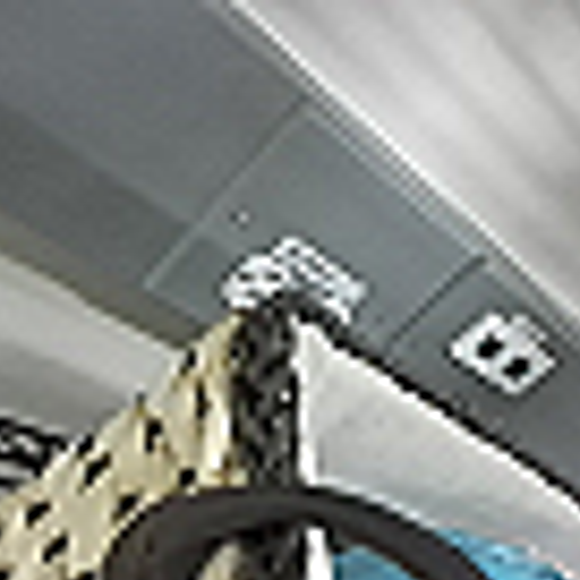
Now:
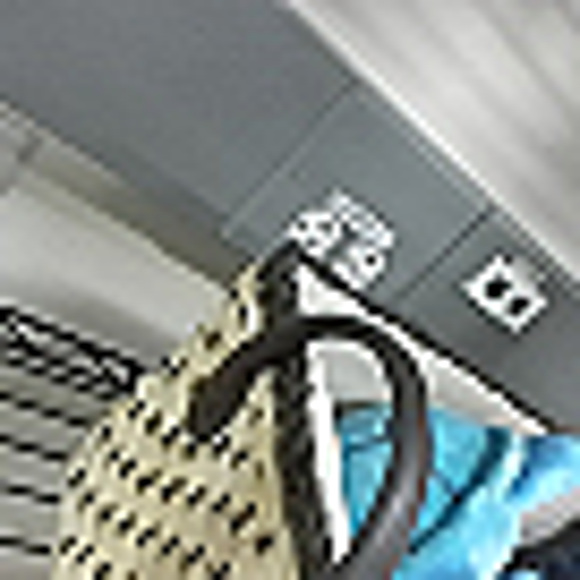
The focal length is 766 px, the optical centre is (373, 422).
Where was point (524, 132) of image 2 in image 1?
[524, 160]
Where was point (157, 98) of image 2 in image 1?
[46, 117]
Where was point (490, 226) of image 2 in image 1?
[482, 275]
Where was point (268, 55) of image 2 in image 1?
[190, 63]
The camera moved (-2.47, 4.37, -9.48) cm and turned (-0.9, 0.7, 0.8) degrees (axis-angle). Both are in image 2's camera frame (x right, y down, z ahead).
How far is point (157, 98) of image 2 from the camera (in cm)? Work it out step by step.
Same point in image 1: (46, 117)
Lens distortion: small
With the camera's turn undone = (46, 117) rotated by (0.9, -0.7, -0.8) degrees = (28, 106)
Disparity in x = 28 - 157 = -129 px
Pixels from centre = 28 - 373 = -345 px
Depth = (focal length · move right - pixels from centre · move ahead) / disparity = (766 · (-2.47) - (-345) · (-9.48)) / (-129) = (-1892.02 - 3270.6) / (-129) = -5162.62 / (-129) = 40.0 cm
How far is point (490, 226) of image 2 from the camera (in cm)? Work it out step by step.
Same point in image 1: (482, 275)
Lens distortion: small
With the camera's turn undone = (482, 275) rotated by (0.9, -0.7, -0.8) degrees = (471, 261)
Disparity in y = 261 - 226 = 35 px
Pixels from centre = 261 - 422 = -161 px
Depth = (focal length · move down - pixels from centre · move ahead) / disparity = (766 · 4.37 - (-161) · (-9.48)) / 35 = (3347.42 - 1526.28) / 35 = 1821.14 / 35 = 52.0 cm
